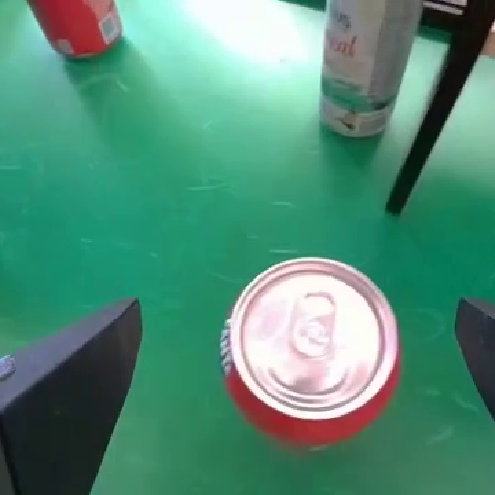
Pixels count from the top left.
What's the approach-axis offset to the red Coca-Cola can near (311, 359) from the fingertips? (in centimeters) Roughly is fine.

3

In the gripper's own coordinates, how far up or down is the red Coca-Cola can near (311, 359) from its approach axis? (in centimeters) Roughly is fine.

3 down

